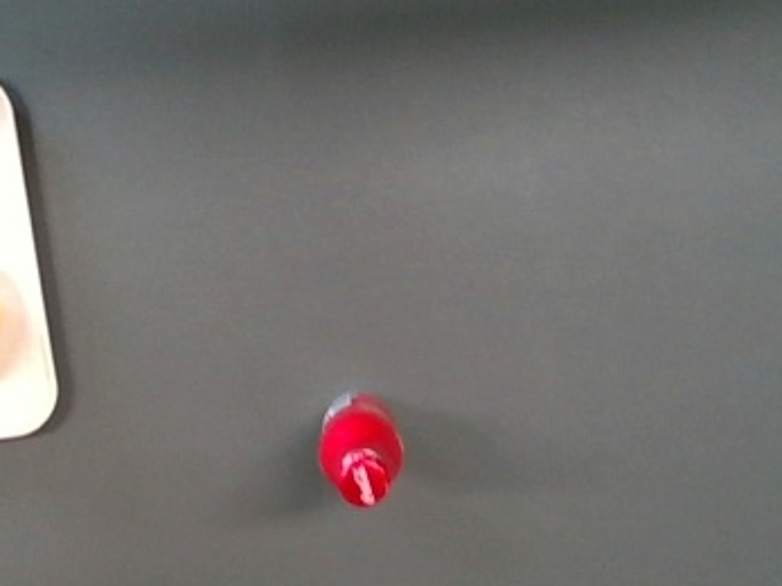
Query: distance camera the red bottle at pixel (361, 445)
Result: Maybe 53.9 cm.
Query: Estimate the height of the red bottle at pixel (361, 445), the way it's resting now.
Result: I'd say 12.9 cm.
